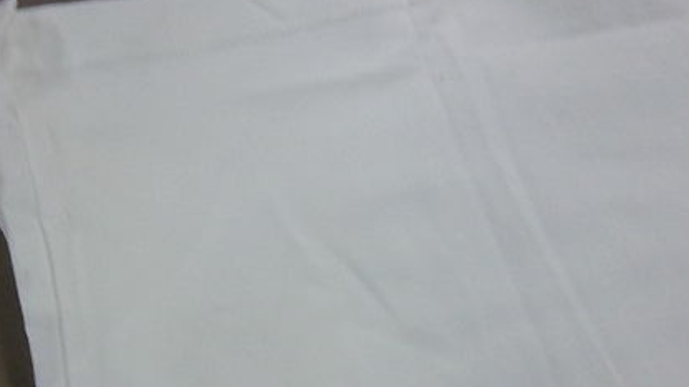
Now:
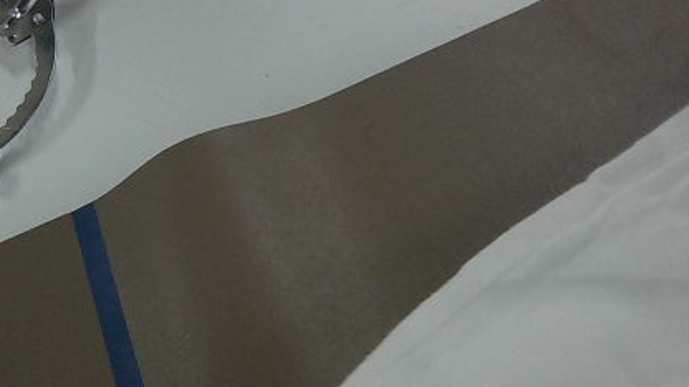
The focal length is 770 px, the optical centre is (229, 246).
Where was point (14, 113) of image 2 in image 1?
out of view
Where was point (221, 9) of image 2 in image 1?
out of view
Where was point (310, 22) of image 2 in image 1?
out of view
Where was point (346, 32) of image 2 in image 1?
out of view
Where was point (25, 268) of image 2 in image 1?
out of view
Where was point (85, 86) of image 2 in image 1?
out of view
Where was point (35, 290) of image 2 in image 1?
out of view
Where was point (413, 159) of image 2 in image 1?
out of view
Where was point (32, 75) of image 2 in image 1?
out of view
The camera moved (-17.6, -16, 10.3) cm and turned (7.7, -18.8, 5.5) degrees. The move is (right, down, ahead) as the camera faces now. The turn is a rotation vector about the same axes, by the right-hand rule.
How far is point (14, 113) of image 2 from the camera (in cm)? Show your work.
Match in image 1: out of view, so can't triangulate
Depth by eye ≈ 50.0 cm
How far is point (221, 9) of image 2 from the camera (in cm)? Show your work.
Match in image 1: out of view, so can't triangulate
Depth by eye ≈ 51.0 cm
